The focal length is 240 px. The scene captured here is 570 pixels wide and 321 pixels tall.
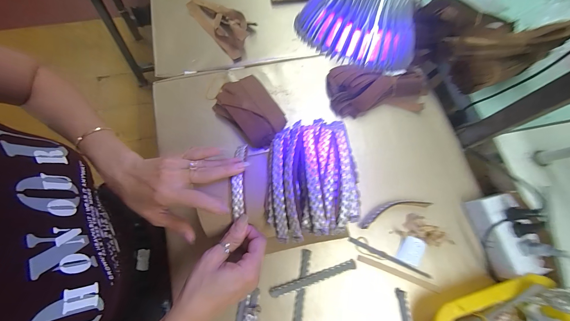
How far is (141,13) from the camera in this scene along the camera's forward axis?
1180mm

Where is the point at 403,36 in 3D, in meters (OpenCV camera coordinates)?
(0.083, -0.087, 0.169)

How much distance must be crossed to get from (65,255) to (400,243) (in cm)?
41.5

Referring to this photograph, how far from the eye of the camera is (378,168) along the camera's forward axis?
0.43 m

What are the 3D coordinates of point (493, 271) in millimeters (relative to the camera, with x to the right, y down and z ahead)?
(321, 171, 371)

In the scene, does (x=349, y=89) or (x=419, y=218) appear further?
(x=349, y=89)

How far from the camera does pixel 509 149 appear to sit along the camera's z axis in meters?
0.41

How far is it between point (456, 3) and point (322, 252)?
19.66 inches

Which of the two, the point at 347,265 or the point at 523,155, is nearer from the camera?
the point at 347,265

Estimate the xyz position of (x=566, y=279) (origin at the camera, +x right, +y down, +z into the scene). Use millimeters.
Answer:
(378, 160, 324)

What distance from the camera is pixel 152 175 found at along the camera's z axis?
0.892 ft

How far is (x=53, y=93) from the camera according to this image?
0.33 m

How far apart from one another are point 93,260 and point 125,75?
4.187ft

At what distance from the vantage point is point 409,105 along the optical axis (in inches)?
17.88

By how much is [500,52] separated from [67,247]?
2.092ft

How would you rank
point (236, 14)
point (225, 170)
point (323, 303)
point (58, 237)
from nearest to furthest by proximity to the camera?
point (58, 237), point (225, 170), point (323, 303), point (236, 14)

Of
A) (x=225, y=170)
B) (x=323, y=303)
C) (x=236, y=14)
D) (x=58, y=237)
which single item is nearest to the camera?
(x=58, y=237)

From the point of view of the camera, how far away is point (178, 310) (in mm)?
236

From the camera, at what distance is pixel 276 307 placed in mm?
349

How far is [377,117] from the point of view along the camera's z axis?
449mm

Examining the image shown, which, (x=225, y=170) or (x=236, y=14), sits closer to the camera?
(x=225, y=170)

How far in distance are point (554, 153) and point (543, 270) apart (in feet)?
0.61

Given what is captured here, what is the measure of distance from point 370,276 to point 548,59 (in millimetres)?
509
